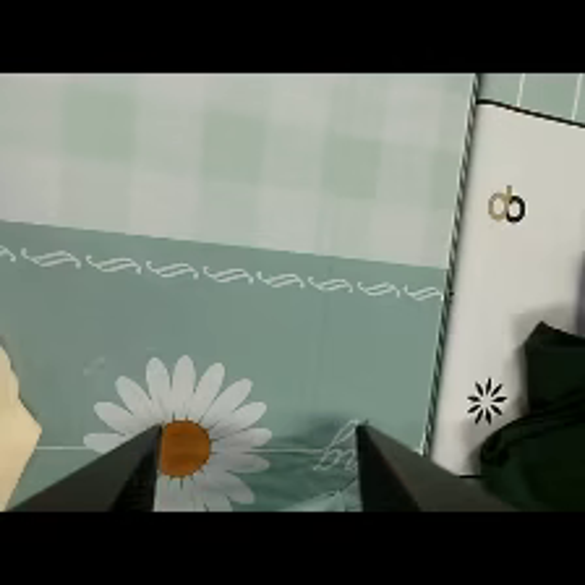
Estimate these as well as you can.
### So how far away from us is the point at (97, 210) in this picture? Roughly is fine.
36cm

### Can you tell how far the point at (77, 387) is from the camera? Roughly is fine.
36cm

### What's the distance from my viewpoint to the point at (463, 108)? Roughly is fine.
42cm

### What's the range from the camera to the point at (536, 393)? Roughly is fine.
44cm

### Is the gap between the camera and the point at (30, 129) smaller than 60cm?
Yes

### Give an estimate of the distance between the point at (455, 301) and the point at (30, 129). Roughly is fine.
30cm

